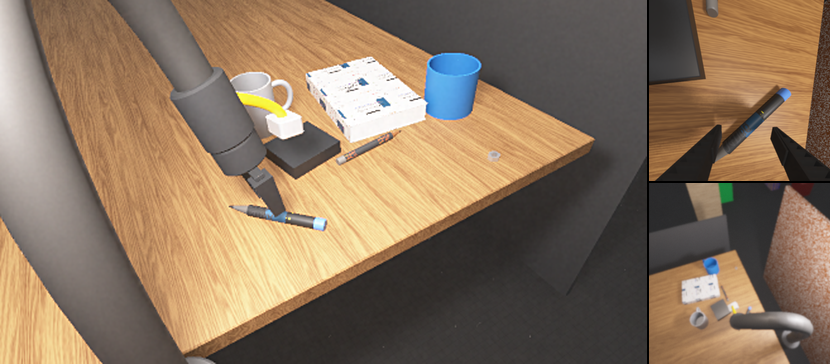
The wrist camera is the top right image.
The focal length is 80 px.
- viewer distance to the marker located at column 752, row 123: 9.5 centimetres
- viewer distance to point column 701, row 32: 9.2 centimetres
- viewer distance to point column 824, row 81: 36.9 centimetres
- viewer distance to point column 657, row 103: 8.5 centimetres
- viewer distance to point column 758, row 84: 11.1 centimetres
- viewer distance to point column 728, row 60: 10.0 centimetres
